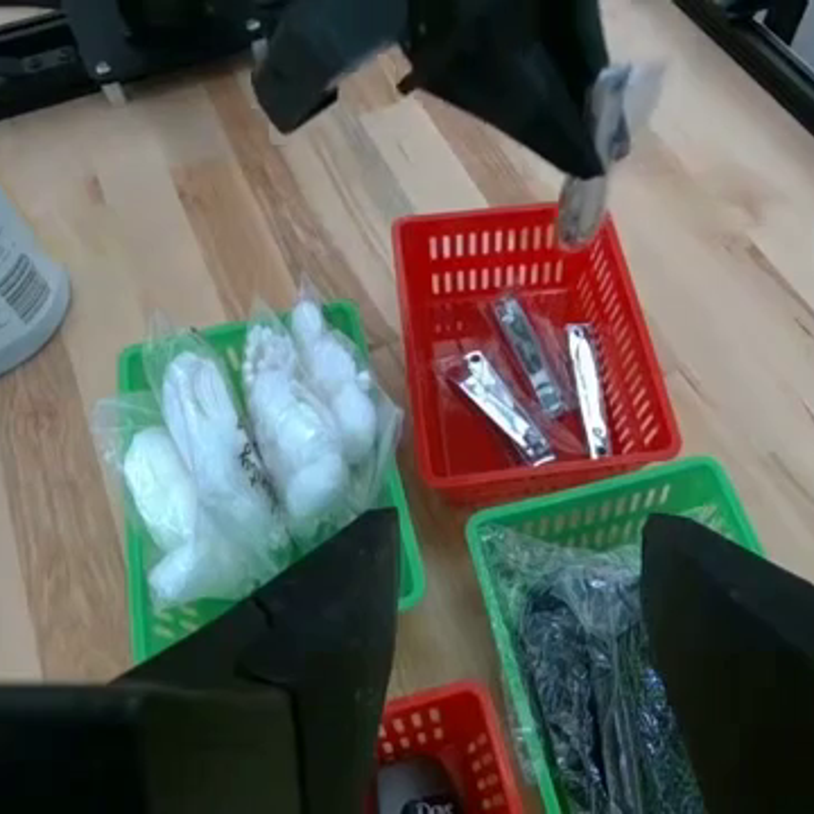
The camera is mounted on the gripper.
What is the projected distance from the fingertips to the green basket @ [593, 516] along the approach direction? Measure in centimetres.

18.4 cm

Check whether the red basket @ [473, 256] sits less than 50 cm away from the jaw tips.

yes

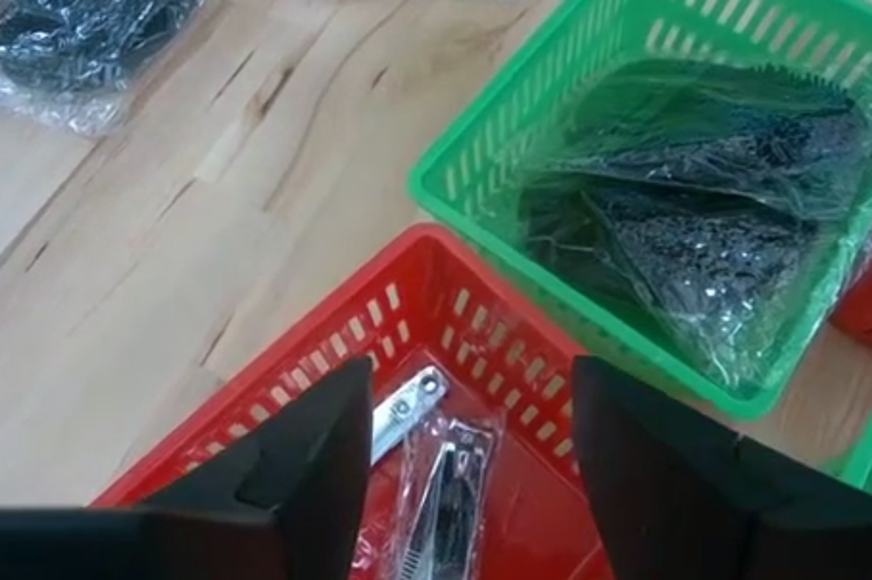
What is the projected distance from the fingertips to the red basket @ [423, 310] along the approach direction? Measure in centimetres.

8.3 cm

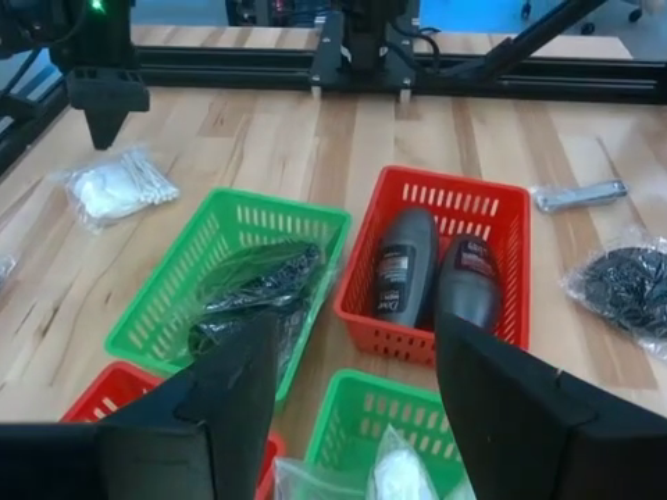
What is the projected distance from the fingertips to the red basket @ [478, 207] along the approach direction? Measure in centimetres.

25.5 cm

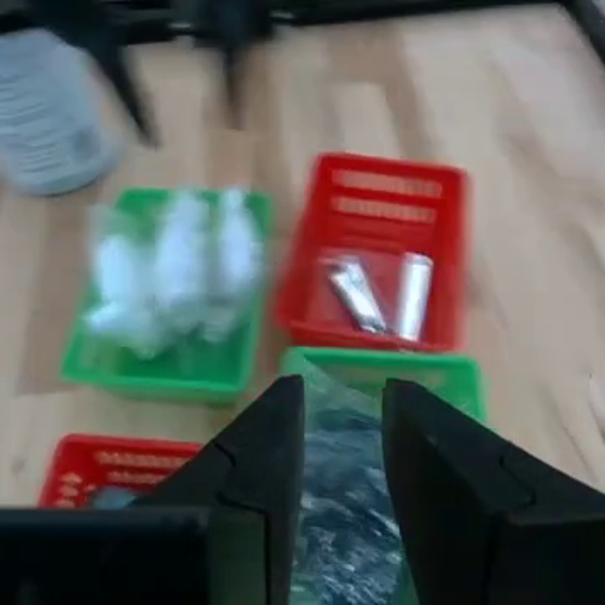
What is the projected distance from the fingertips to the red basket @ [386, 204] along the approach direction? Measure in centimetres.

33.7 cm

